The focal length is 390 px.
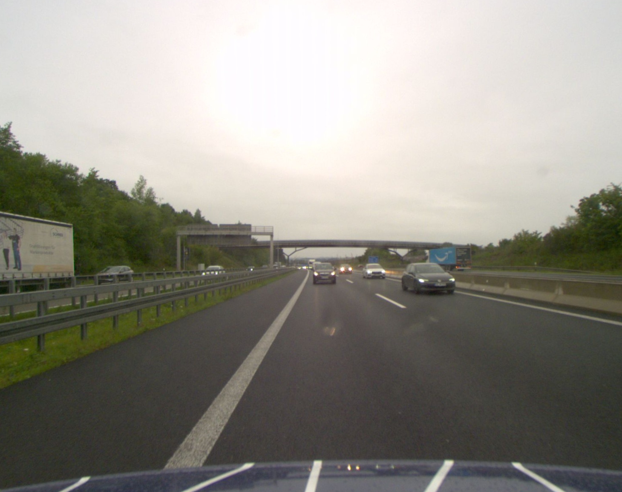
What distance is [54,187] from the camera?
143ft

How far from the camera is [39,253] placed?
19891 millimetres

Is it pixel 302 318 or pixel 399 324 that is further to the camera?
pixel 302 318

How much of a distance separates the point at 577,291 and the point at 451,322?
4.63 meters

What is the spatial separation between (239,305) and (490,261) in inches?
2441

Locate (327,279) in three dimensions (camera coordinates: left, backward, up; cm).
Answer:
(-130, -3031, -271)

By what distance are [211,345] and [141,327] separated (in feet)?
13.3

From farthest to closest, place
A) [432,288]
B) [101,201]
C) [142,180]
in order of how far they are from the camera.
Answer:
[142,180] > [101,201] > [432,288]

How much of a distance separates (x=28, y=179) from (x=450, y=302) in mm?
43760

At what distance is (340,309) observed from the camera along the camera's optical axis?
541 inches

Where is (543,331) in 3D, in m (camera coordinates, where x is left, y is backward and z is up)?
(-5.32, -8.67, -1.97)

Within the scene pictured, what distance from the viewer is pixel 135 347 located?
8285mm

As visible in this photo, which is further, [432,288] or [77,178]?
[77,178]

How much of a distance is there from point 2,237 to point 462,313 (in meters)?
19.5

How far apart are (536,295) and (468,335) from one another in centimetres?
694

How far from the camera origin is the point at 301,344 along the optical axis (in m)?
7.91

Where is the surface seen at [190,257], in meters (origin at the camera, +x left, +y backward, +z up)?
(22.46, -72.98, -2.43)

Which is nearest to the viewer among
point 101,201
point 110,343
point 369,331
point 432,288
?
point 110,343

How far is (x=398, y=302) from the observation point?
50.6ft

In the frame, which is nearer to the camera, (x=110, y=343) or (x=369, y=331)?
(x=110, y=343)

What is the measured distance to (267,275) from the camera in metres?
36.9

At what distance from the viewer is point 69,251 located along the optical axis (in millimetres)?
22256

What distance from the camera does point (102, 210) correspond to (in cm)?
4800
